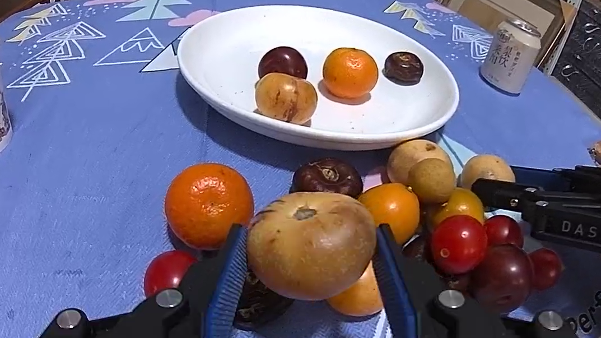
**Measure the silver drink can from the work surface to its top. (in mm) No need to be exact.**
About 85 mm.

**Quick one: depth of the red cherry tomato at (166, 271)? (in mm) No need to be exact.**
About 137 mm.

